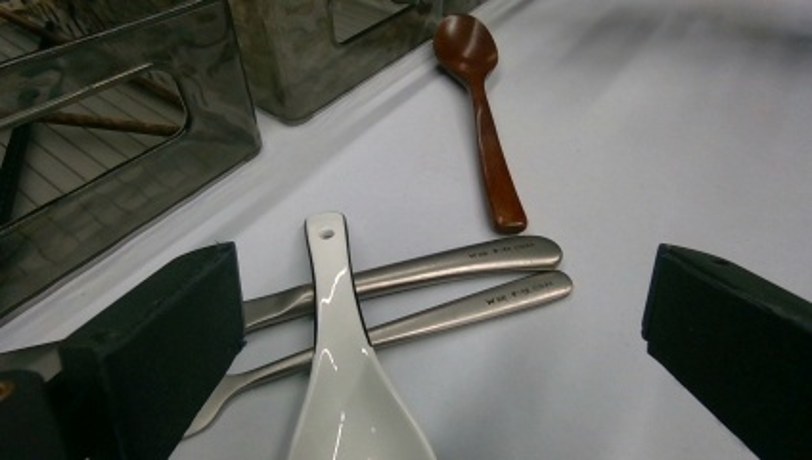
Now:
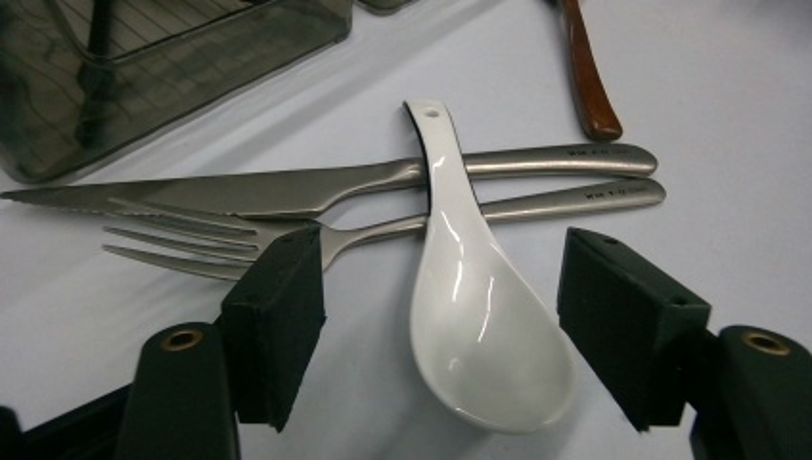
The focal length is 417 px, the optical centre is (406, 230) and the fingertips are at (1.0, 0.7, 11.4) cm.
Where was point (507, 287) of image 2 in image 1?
[390, 426]
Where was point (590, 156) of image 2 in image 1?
[492, 255]
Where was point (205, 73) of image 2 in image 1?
[108, 217]
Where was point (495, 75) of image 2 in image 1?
[403, 175]
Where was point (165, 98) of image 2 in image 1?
[62, 252]
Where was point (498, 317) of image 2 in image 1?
[382, 456]
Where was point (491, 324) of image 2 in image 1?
out of view
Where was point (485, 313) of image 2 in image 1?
[369, 455]
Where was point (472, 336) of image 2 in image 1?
out of view
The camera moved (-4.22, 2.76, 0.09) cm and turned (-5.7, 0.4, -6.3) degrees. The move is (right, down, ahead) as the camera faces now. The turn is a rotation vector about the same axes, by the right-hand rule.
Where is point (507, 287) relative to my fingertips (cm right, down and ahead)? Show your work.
Match in image 1: (390, 426)
Lens distortion: small
Corrected for the turn = (390, 426) rotated by (5.7, -0.4, 6.3) degrees = (369, 375)
Parallax in x = 369 − 507 = -138 px
Pixels from centre = 369 − 406 = -37 px
Depth = (focal length × move right − pixels from centre × move ahead) ÷ parallax = (417 × (-4.22) − (-37) × 0.09) ÷ (-138) = (-1759.74 − (-3.33)) ÷ (-138) = -1756.41 ÷ (-138) = 12.7 cm
Right of the camera = (x − centre x) × depth ÷ focal length = (507 − 406) × 12.7 ÷ 417 = 3.1 cm
Down from the camera = (y − centre y) × depth ÷ focal length = (287 − 230) × 12.7 ÷ 417 = 1.7 cm
From the fingertips = (right, down, depth) − fingertips = (3.1, 1.7, 12.7) − (1.0, 0.7, 11.4) = (2.1, 1.0, 1.3) cm
Between the fingers? maybe
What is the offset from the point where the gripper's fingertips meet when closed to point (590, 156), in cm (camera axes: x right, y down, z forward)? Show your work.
Match in image 1: (492, 255)
Lens distortion: small
Corrected for the turn = (492, 255) rotated by (5.7, -0.4, 6.3) degrees = (488, 223)
Parallax in x = 488 − 590 = -102 px
Pixels from centre = 488 − 406 = 82 px
Depth = (focal length × move right − pixels from centre × move ahead) ÷ parallax = (417 × (-4.22) − 82 × 0.09) ÷ (-102) = (-1759.74 − 7.38) ÷ (-102) = -1767.12 ÷ (-102) = 17.3 cm
Right of the camera = (x − centre x) × depth ÷ focal length = (590 − 406) × 17.3 ÷ 417 = 7.6 cm
Down from the camera = (y − centre y) × depth ÷ focal length = (156 − 230) × 17.3 ÷ 417 = -3.1 cm
From the fingertips = (right, down, depth) − fingertips = (7.6, -3.1, 17.3) − (1.0, 0.7, 11.4) = (6.6, -3.8, 5.9) cm
Between the fingers? no
